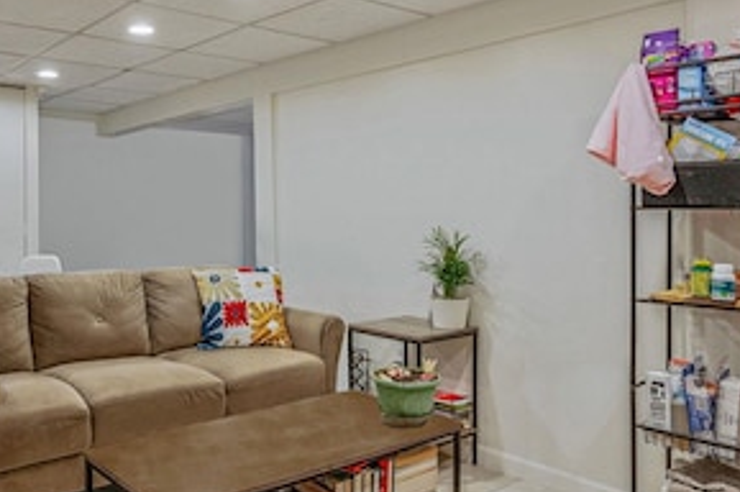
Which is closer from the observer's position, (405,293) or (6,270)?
(405,293)

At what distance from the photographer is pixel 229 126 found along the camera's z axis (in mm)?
7558

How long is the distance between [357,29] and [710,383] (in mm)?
2499

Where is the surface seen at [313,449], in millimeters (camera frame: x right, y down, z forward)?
(-192, 635, 2208)

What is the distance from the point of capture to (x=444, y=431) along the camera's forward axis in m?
2.49

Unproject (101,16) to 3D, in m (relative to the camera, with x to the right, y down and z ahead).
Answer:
(-1.43, -1.21, 3.48)

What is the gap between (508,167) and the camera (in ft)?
12.0

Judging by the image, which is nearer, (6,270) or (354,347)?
(354,347)

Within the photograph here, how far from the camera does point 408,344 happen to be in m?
3.67

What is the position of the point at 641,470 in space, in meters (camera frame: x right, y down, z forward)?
(1.09, 0.93, 3.22)

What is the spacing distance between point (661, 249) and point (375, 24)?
6.15 feet

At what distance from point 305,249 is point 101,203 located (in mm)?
3154

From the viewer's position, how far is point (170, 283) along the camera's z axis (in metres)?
3.88

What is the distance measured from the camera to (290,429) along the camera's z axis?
7.86ft

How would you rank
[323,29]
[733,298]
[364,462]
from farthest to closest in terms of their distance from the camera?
[323,29], [733,298], [364,462]

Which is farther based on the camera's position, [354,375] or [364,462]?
[354,375]

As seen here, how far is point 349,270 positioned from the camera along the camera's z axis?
14.6ft

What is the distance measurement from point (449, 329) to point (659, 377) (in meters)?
1.15

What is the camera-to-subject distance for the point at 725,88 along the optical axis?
2564 mm

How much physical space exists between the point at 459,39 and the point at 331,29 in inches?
29.1

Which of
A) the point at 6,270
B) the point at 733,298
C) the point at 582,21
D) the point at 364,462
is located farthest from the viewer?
the point at 6,270

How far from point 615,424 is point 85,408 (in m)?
2.30

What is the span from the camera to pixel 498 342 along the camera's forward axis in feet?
12.3
